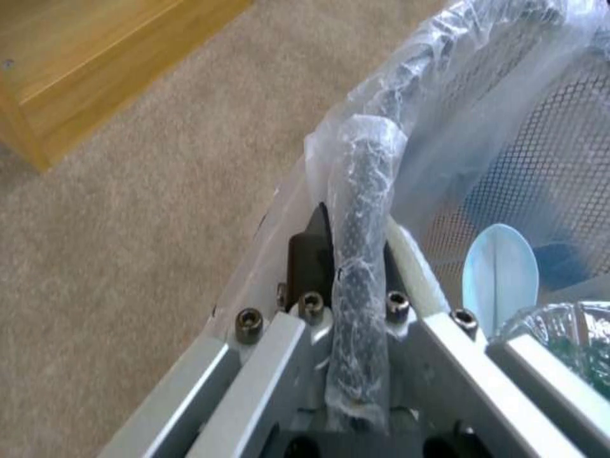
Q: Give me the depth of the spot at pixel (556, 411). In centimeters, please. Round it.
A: Estimated at 7 centimeters.
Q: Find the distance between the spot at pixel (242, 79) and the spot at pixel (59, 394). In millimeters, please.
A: Looks like 493 millimeters.
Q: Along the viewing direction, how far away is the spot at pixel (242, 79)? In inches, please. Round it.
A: Estimated at 25 inches.
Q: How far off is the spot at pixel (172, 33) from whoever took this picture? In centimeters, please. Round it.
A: About 58 centimeters from the camera.
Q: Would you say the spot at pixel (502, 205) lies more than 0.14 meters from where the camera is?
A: yes
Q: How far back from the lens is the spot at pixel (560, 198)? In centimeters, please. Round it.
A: Roughly 19 centimeters from the viewpoint.
